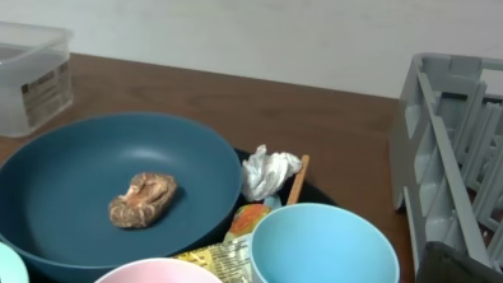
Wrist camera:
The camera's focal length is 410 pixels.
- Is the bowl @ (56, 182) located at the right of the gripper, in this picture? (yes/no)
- no
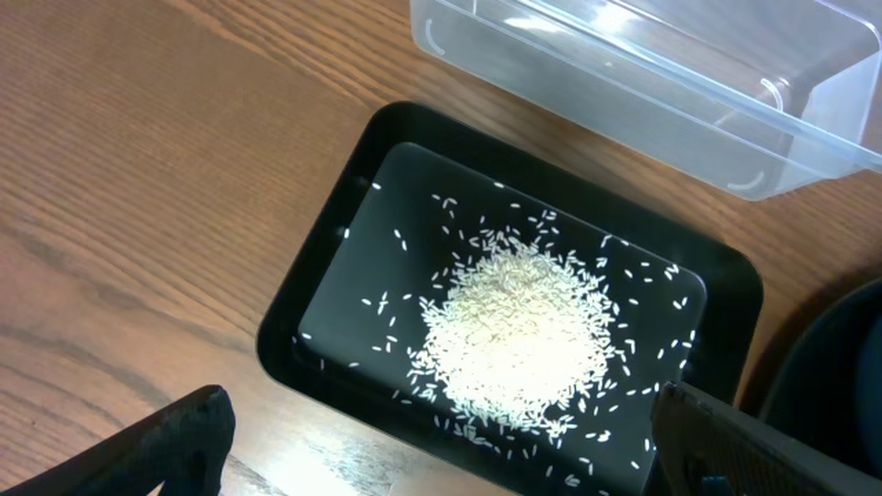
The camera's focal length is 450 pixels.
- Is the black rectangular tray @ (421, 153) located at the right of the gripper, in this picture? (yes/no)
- no
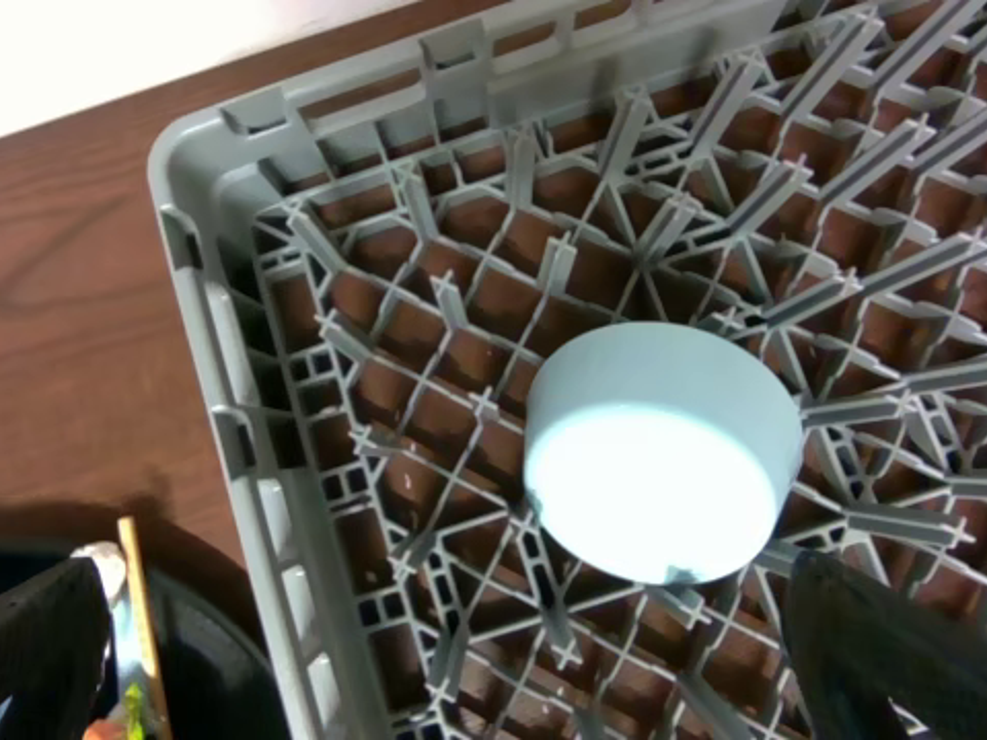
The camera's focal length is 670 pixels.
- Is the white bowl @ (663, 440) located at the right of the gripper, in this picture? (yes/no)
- yes
